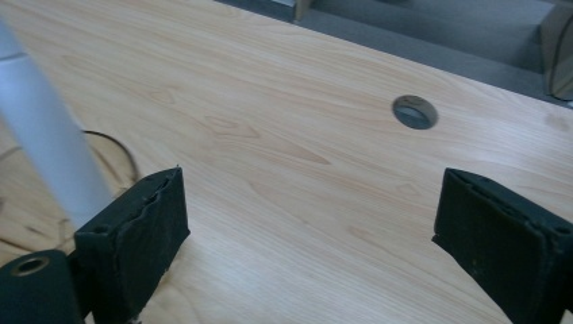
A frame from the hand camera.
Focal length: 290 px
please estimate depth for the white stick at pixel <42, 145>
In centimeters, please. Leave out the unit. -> 12.9
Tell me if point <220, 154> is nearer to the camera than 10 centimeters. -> No.
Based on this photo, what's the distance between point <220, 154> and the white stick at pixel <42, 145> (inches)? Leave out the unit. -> 5.9
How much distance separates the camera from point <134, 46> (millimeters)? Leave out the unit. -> 348
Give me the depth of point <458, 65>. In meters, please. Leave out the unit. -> 1.268
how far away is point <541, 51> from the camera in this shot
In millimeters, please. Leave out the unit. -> 1351
